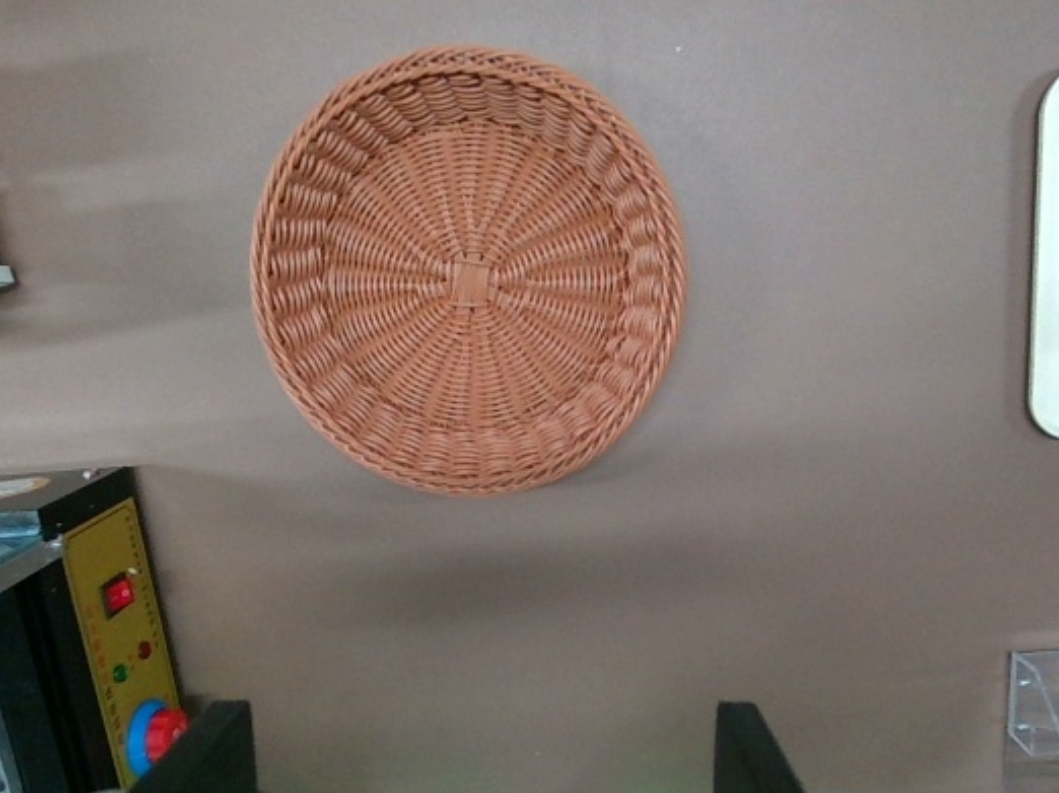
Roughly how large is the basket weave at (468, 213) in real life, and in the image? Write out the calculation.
Physical size ≈ 29.1 cm
Opposite edges: (468, 47), (468, 493)
Apparent size = 493 - 47 = 446 px
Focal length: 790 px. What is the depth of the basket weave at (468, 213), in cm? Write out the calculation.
Distance = focal length × physical size / apparent size = 790 × 29.1 / 446 = 51.5 cm
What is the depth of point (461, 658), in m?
0.654
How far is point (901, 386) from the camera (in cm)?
59.1
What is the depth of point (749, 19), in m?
0.530
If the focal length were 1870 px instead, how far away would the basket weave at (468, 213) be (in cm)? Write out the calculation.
Distance = focal length × physical size / apparent size = 1870 × 29.1 / 446 = 122.0 cm
